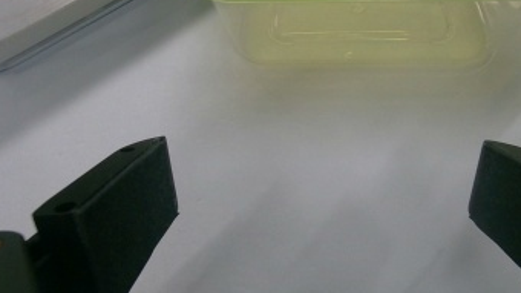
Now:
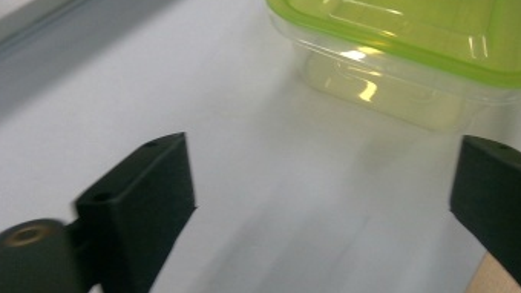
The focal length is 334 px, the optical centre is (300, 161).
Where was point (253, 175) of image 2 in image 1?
[315, 187]
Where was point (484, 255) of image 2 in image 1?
out of view
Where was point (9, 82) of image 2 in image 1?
[75, 65]
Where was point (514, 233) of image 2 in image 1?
on the gripper
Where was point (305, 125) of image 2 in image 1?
[374, 136]
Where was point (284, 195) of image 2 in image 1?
[348, 213]
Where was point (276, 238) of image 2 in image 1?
[337, 260]
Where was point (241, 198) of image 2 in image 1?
[301, 211]
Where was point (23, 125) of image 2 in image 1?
[85, 110]
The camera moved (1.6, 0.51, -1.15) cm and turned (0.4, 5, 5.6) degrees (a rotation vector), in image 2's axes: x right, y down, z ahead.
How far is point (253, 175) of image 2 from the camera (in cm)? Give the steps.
Same point in image 1: (315, 187)
Lens distortion: small
With the camera's turn undone = (315, 187) rotated by (-0.4, -5, -5.6) degrees = (288, 189)
Disparity in x = 288 − 253 = 35 px
Pixels from centre = 288 − 300 = -12 px
Depth = (focal length × move right − pixels from centre × move ahead) ÷ disparity = (334 × 1.6 − (-12) × (-1.15)) ÷ 35 = (534.4 − 13.8) ÷ 35 = 520.6 ÷ 35 = 14.9 cm
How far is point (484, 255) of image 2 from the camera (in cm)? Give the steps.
Same point in image 1: out of view, so can't triangulate
Depth ≈ 13.3 cm
